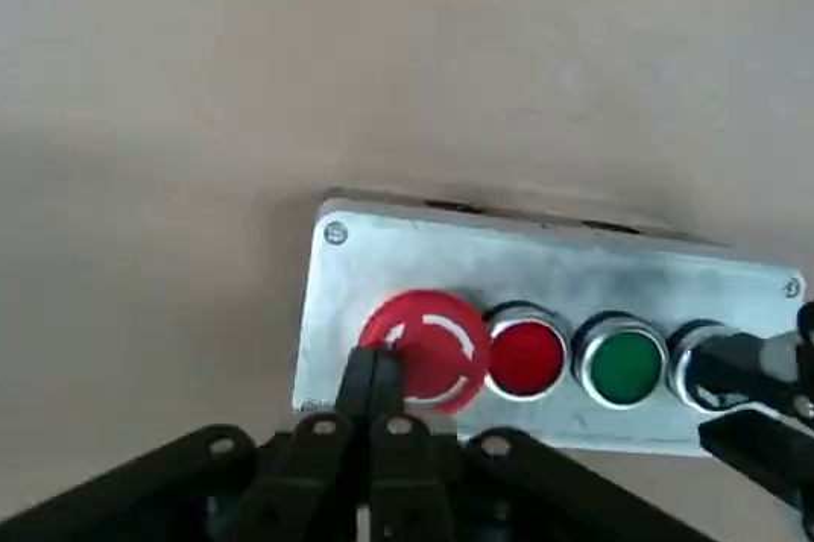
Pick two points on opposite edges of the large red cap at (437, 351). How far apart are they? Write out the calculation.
Actual size ≈ 3.7 cm
Endpoints: (394, 297), (474, 396)
Size in the image = √((474 − 394)² + (396 − 297)²) = 127 px
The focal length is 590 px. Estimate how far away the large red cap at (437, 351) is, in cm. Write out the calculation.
Distance from the camera = focal length × actual size / size in the image = 590 × 3.7 / 127 = 17.2 cm
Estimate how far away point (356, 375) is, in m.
0.133
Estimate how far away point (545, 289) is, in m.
0.184
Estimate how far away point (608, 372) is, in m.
0.178
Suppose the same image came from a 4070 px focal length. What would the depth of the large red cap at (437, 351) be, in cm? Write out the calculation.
Distance from the camera = focal length × actual size / size in the image = 4070 × 3.7 / 127 = 118.6 cm
